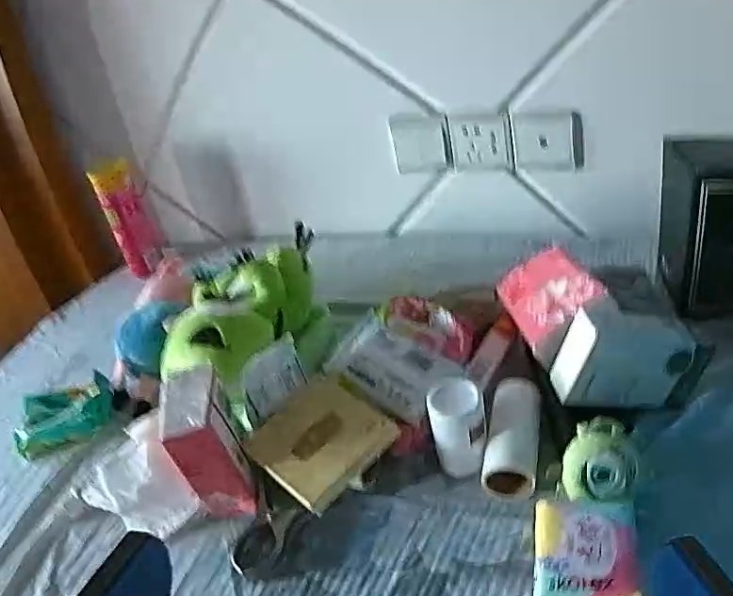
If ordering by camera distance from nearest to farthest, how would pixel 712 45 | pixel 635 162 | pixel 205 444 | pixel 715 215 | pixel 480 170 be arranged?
pixel 205 444 → pixel 715 215 → pixel 712 45 → pixel 635 162 → pixel 480 170

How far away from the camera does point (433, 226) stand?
2.825 feet

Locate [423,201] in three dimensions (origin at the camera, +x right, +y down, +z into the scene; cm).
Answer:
(8.2, -14.2, 84.2)

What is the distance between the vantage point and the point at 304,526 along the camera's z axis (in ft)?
1.538

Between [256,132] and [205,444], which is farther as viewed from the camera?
[256,132]

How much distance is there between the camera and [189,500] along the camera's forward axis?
19.45 inches

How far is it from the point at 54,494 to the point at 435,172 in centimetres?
64.7

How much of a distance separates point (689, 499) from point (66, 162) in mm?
1079

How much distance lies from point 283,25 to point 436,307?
0.474 metres

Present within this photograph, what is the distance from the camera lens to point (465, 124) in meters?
0.749

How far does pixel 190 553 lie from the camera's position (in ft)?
1.534

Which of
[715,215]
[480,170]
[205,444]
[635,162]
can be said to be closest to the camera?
[205,444]

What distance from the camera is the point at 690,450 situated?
43.6cm

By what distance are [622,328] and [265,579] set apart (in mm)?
354

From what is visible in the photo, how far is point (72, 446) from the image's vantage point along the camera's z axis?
62.3 centimetres

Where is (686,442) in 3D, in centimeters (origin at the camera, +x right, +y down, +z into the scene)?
(28.2, 12.2, 44.5)

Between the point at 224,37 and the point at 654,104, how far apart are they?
600 millimetres

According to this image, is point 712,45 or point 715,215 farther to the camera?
point 712,45

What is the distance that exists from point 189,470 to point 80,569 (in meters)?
0.176

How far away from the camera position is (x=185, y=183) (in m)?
0.965

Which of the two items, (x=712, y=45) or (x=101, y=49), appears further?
(x=101, y=49)

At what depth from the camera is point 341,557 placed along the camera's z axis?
43.6cm

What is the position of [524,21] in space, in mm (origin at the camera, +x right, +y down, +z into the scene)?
(187, -350, 646)
